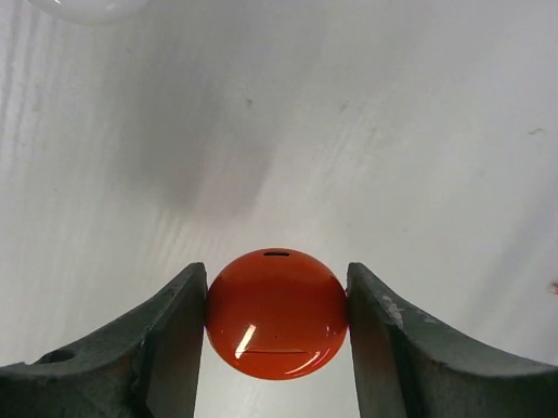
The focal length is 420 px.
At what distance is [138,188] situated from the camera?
0.172 m

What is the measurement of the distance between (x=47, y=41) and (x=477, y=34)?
0.178 meters

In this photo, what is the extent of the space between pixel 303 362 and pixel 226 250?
76 millimetres

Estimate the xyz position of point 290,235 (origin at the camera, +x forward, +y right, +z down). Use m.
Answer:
(0.208, 0.006, 0.013)

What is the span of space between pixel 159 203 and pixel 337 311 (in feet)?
0.289

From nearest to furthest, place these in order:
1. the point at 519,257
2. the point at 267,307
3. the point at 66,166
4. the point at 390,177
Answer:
the point at 267,307
the point at 66,166
the point at 390,177
the point at 519,257

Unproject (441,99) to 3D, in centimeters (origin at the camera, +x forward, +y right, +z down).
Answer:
(20.3, 7.8, -5.3)

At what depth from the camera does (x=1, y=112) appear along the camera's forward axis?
14.4cm

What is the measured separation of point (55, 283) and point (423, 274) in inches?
7.75

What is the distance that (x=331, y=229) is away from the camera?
8.44 inches

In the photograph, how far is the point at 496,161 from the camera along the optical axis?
0.765 ft

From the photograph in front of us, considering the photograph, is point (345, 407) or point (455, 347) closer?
point (455, 347)

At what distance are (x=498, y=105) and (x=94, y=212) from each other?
201 mm

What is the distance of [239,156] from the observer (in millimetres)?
181

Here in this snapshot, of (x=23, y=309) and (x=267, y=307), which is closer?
(x=267, y=307)

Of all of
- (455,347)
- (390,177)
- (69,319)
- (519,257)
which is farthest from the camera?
(519,257)

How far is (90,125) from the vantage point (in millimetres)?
156

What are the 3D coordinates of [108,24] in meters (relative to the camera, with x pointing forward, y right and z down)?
(0.144, -0.058, -0.063)

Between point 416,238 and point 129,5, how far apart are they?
0.596ft

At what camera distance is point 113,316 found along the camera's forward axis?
19.4 centimetres

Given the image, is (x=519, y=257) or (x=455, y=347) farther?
(x=519, y=257)

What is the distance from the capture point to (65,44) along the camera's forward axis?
142 millimetres

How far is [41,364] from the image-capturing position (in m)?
0.069
